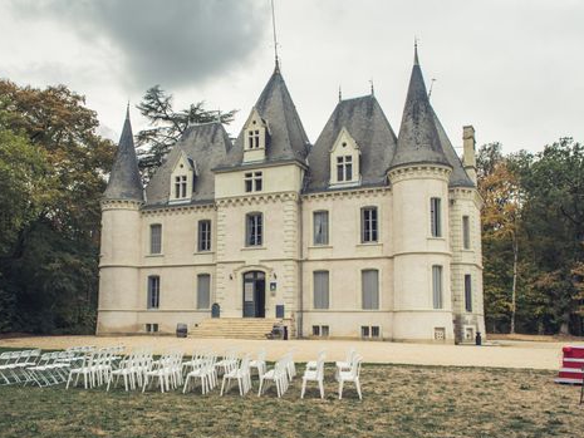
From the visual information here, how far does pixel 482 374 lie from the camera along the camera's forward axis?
1445cm

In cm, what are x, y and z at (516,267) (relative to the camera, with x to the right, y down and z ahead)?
(1478, 326, 4039)

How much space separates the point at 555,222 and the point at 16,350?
1337 inches

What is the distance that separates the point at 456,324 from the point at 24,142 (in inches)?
895

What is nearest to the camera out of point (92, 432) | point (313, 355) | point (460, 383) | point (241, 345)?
point (92, 432)

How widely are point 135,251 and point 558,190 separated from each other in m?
26.2

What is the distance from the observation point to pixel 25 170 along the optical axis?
2824 cm

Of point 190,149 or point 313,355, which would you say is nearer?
point 313,355

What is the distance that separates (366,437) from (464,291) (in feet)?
75.6

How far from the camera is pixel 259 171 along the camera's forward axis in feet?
100

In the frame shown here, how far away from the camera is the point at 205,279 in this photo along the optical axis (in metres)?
32.1

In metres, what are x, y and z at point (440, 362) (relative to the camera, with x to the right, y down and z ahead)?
(4.21, 4.09, 17.15)

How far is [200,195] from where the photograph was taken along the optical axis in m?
33.4

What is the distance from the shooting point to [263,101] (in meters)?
33.0

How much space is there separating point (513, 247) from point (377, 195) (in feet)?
57.9

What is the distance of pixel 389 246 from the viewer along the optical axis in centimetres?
2846

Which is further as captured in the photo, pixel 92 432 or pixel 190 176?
pixel 190 176

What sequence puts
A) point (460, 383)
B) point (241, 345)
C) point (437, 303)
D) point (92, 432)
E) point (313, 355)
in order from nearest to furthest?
1. point (92, 432)
2. point (460, 383)
3. point (313, 355)
4. point (241, 345)
5. point (437, 303)

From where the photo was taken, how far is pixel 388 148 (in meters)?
30.3

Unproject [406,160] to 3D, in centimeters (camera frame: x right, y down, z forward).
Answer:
(511, -263, 2744)

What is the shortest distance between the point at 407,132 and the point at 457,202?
16.0 feet

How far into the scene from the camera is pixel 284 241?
1166 inches

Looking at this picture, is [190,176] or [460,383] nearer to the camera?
[460,383]
